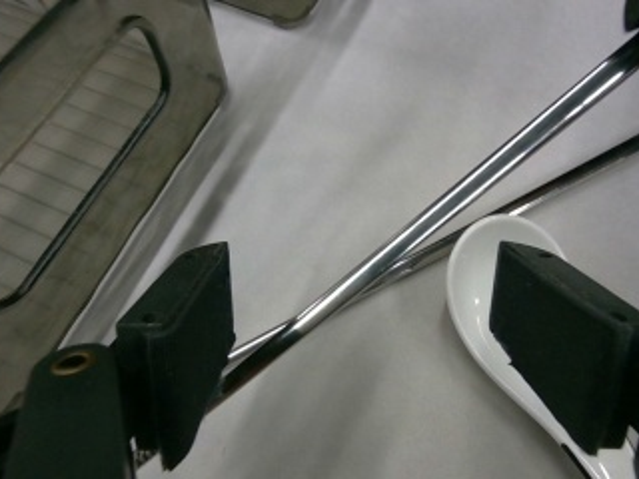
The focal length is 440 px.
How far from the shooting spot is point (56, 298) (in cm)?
13.0

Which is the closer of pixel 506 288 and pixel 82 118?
pixel 506 288

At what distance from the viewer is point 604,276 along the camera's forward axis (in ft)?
0.493

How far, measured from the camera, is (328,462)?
0.420ft

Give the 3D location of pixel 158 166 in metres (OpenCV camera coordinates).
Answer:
(-0.057, -0.026, 0.154)

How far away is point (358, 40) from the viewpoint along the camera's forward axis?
19.5cm

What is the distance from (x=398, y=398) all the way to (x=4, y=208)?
0.503ft

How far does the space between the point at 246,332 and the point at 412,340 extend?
0.179ft

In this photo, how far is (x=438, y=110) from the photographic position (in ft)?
0.589

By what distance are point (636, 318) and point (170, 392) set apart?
0.226ft

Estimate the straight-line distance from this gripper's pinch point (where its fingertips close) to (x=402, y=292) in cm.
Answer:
4.0

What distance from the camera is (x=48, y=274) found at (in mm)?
123

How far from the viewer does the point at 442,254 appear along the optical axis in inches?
6.02

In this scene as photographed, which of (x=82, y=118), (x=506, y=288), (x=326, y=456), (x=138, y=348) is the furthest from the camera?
(x=82, y=118)

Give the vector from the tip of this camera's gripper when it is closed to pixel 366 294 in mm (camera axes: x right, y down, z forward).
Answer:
(4, 11, 34)

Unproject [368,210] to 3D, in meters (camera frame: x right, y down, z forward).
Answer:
(0.018, -0.011, 0.161)

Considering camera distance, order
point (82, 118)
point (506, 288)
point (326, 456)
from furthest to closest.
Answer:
point (82, 118) → point (326, 456) → point (506, 288)

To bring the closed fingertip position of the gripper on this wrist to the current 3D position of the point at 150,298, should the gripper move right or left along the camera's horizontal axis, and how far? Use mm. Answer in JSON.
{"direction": "left", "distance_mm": 40}

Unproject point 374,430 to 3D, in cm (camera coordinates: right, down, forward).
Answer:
(1.7, 5.8, 13.1)

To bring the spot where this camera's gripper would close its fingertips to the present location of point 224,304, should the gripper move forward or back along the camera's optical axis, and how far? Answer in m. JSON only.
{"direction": "back", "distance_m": 0.025}

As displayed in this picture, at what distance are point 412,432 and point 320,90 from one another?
135mm

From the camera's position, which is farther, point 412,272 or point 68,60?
point 412,272

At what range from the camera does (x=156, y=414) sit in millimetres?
65

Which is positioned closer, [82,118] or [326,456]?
[326,456]

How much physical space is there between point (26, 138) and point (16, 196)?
7.7cm

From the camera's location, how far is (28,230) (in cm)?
15.5

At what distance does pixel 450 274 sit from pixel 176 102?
0.350ft
